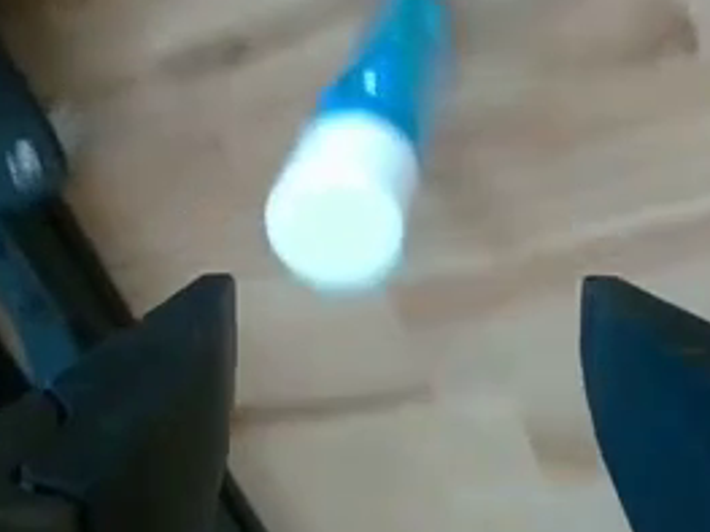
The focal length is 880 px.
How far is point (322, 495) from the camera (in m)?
0.30
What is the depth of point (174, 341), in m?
0.08
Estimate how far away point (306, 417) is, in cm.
28.3
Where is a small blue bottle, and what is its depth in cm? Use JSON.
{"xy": [357, 163], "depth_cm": 13.6}
